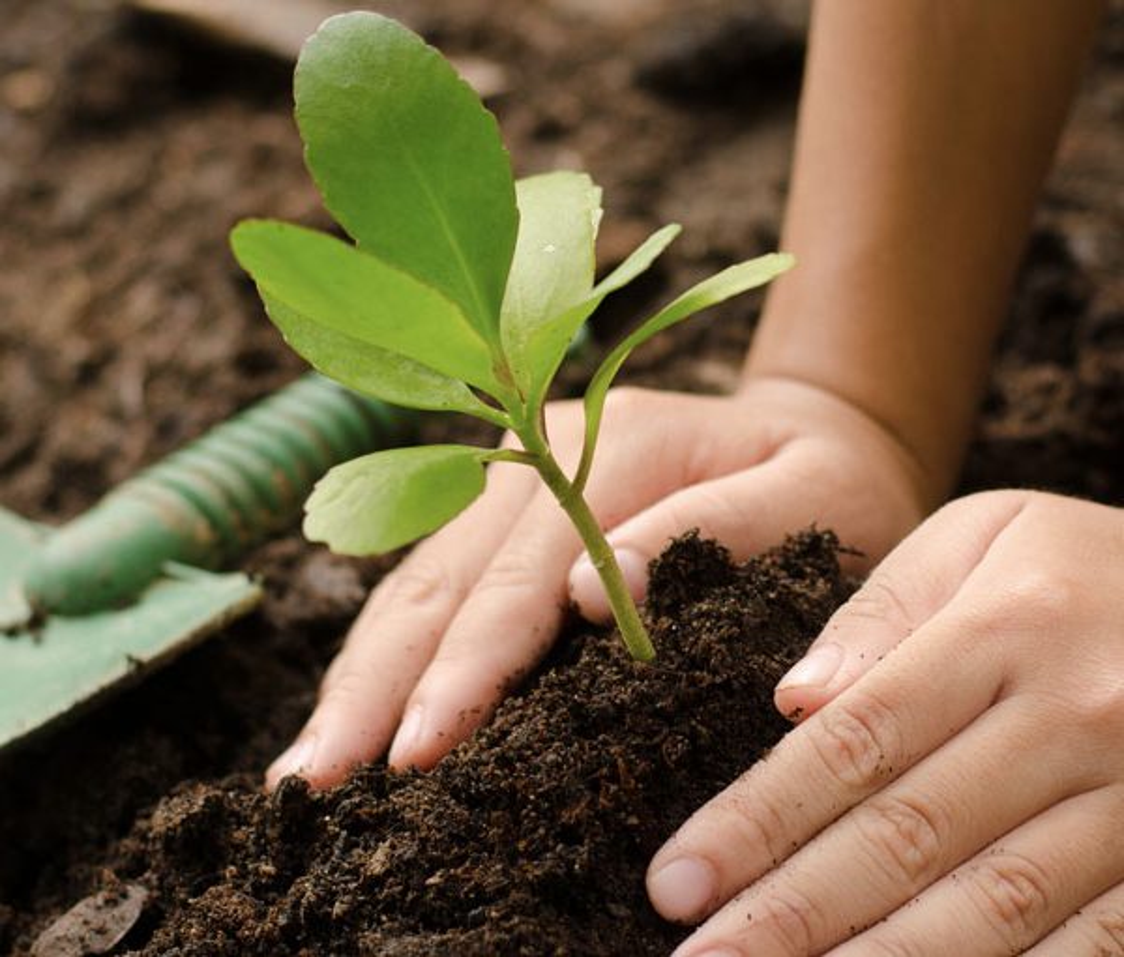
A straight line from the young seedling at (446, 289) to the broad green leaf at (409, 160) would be 2.4 centimeters long.
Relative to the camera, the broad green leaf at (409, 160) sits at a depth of 33.6 centimeters.
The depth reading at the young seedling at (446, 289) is 34.6 centimeters.
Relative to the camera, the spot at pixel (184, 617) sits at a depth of 47.1 centimeters.
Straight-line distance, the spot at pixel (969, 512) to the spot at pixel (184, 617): 18.2 centimeters.
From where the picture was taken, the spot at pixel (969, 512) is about 41.9 centimeters away.
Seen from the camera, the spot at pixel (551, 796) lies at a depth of 37.1 centimeters.
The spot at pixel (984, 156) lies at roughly 50.4 centimeters from the camera.
